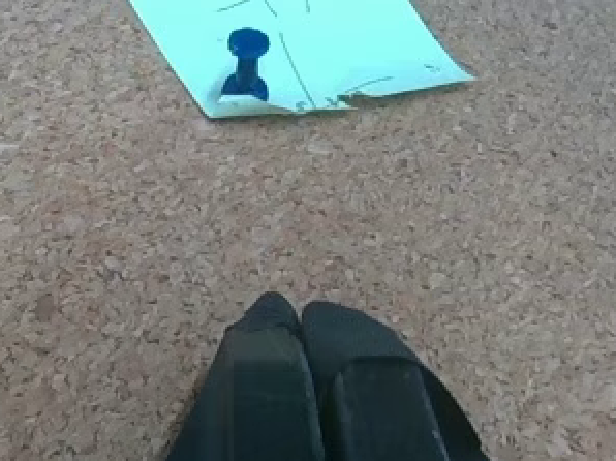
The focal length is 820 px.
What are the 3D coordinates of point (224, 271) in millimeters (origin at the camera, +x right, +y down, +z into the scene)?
(-12, 6, 113)

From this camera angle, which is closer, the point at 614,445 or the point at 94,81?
the point at 614,445

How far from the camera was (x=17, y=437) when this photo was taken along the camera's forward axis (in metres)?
0.090

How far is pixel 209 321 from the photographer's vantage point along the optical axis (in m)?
0.107

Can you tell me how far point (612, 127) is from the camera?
0.152m

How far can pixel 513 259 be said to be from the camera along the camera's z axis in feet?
0.410

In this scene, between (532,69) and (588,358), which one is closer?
(588,358)

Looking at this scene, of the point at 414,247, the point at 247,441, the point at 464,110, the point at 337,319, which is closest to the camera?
the point at 247,441

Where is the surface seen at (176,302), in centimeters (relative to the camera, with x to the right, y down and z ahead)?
(-1.8, 1.0, 10.8)

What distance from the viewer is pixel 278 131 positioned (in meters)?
0.134

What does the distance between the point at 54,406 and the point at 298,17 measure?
92 millimetres

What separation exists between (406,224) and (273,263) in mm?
23

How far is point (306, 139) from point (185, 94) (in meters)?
0.022

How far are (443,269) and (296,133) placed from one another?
1.33 inches

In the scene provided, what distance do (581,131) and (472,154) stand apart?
24mm

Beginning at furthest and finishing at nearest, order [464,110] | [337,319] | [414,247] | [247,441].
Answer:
[464,110] → [414,247] → [337,319] → [247,441]

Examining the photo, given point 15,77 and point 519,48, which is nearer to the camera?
point 15,77

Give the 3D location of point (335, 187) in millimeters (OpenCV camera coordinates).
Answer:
(4, -7, 128)

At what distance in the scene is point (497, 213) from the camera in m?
0.131

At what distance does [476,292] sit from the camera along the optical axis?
11.9cm

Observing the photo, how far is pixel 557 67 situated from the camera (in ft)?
0.532

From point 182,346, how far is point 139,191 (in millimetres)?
28

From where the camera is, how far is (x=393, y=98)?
14.6cm
